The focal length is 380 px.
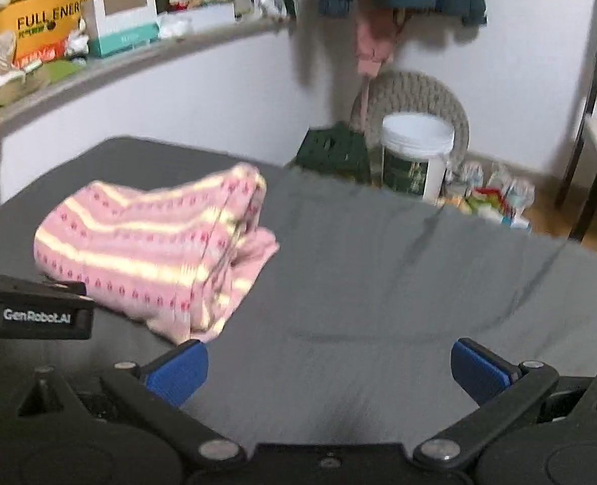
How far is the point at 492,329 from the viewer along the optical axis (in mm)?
277

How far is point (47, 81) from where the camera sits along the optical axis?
1.667ft

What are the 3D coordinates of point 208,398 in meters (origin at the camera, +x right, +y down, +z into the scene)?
(-0.067, 0.111, 0.249)

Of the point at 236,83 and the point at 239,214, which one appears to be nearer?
the point at 239,214

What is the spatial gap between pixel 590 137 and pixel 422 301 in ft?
3.19

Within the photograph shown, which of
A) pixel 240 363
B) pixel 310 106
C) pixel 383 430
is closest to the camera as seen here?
pixel 383 430

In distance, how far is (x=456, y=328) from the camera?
0.28 m

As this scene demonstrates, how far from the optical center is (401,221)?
0.40 metres

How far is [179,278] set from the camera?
268 mm

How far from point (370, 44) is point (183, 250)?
103.5 cm

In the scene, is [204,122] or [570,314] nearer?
[570,314]

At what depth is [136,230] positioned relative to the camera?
323 mm

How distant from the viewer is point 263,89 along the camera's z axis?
3.588ft

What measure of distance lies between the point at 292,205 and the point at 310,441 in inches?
10.63

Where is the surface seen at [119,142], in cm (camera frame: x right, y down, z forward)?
(-34.0, -18.9, 63.9)

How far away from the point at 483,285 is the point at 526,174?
127.6 centimetres

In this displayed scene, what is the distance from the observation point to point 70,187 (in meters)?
0.52

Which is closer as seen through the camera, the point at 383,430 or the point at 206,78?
the point at 383,430

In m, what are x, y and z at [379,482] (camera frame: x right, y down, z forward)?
(0.012, 0.036, 0.047)

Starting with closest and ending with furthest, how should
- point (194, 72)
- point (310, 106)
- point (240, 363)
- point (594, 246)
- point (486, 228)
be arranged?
point (240, 363) < point (486, 228) < point (194, 72) < point (594, 246) < point (310, 106)

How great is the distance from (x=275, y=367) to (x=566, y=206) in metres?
1.41

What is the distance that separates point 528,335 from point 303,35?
1222 millimetres

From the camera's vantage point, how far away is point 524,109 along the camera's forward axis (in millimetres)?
1180
